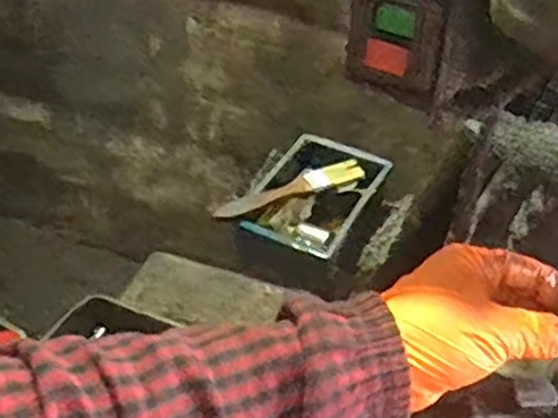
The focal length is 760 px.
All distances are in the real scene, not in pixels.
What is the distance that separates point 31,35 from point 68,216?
0.575 m

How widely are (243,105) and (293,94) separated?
125 millimetres

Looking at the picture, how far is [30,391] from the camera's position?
34.9 cm

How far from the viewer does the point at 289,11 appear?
4.606 feet

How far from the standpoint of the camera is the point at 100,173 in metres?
1.987

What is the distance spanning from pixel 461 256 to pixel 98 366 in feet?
0.707

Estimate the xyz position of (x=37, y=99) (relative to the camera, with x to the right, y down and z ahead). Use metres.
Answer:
(-0.601, -0.274, 1.899)

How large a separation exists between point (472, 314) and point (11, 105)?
1733mm

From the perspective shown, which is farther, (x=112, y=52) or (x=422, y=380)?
(x=112, y=52)

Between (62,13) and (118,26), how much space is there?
0.434 feet

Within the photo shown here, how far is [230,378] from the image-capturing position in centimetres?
38.0

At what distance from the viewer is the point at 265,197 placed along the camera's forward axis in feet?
2.246

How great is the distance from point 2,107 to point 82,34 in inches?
13.92

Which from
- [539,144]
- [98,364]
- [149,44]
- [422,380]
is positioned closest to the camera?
[98,364]

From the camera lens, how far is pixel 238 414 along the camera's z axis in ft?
1.231

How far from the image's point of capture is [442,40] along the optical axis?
1.266 feet

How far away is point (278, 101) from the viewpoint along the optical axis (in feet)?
5.161

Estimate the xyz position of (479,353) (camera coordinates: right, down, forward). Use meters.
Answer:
(0.107, 0.078, 0.409)

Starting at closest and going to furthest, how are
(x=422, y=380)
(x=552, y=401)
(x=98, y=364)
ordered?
(x=98, y=364) → (x=422, y=380) → (x=552, y=401)

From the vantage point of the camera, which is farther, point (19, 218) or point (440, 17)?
point (19, 218)

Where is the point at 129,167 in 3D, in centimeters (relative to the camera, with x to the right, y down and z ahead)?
(-37.7, -10.6, 193.1)

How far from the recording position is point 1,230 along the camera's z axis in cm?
220.1
